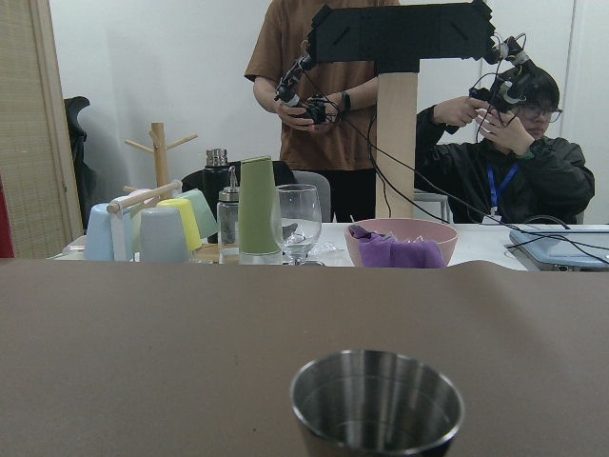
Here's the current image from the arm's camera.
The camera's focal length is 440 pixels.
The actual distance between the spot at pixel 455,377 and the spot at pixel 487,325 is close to 0.10 meters.
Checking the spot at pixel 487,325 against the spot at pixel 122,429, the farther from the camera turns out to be the spot at pixel 487,325.
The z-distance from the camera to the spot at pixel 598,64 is 2.21 meters.
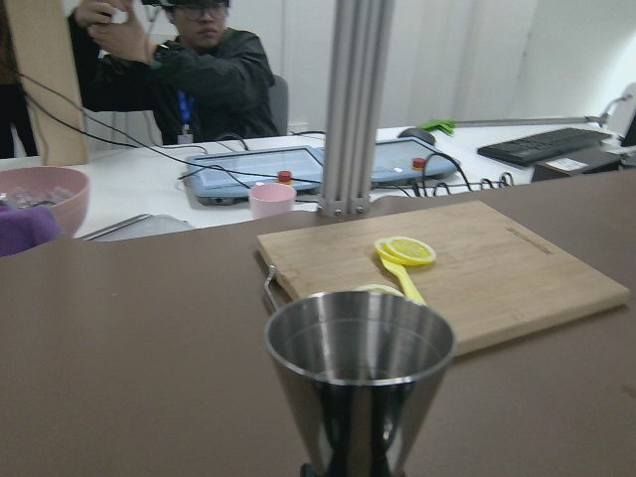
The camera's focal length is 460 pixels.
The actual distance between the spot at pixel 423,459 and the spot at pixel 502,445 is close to 0.06 meters.
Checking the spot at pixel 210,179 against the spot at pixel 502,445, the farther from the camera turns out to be the spot at pixel 210,179.
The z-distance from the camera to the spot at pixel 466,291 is 0.46 meters.
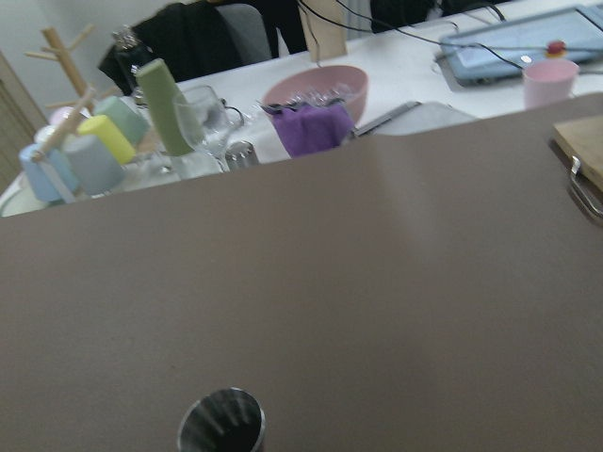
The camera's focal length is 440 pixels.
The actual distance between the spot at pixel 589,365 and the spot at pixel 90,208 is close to 0.64 meters.
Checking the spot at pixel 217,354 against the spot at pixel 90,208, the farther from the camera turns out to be the spot at pixel 90,208.
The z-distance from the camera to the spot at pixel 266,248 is 0.50 meters.
